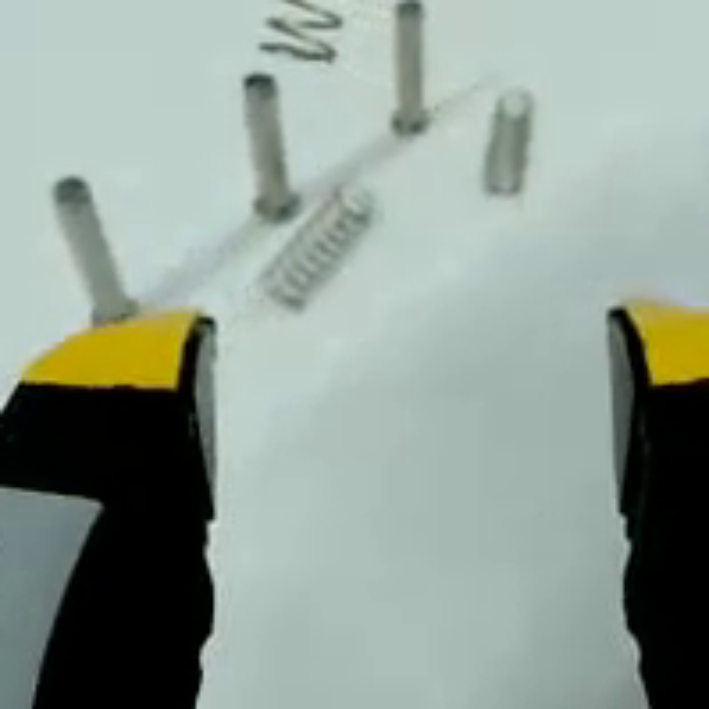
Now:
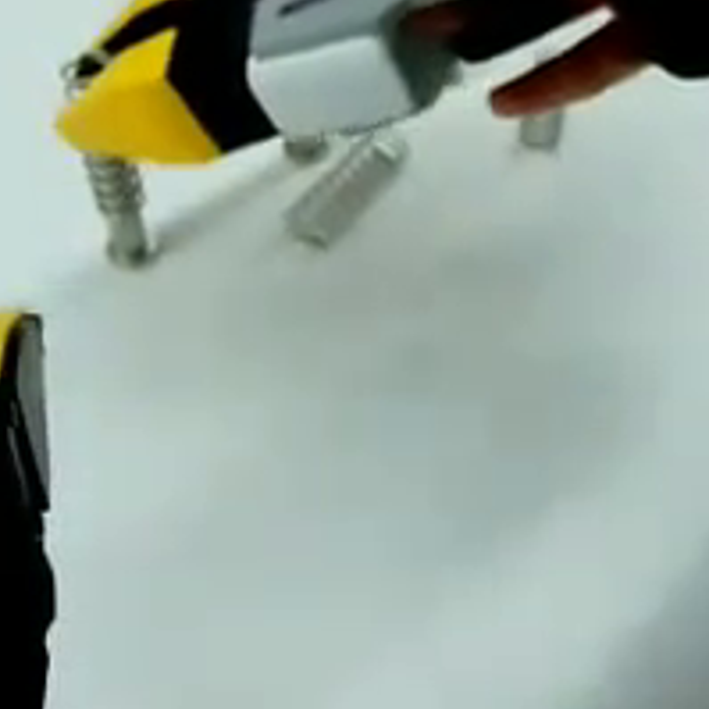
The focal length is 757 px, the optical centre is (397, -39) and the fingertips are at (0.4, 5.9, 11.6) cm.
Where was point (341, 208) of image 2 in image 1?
[314, 267]
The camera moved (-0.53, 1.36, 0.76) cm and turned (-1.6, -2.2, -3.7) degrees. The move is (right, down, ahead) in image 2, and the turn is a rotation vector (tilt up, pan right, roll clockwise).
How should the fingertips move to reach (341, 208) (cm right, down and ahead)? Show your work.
Match in image 1: (314, 267)
Lens distortion: too large to triangulate
Depth by eye ≈ 23.1 cm
Right of the camera ≈ -1.8 cm
Down from the camera ≈ 7.8 cm
Offset = (right, down, depth) − fingertips = (-1.8, 7.8, 23.1) − (0.4, 5.9, 11.6) = (-2.2, 1.9, 11.5) cm
Between the fingers? no
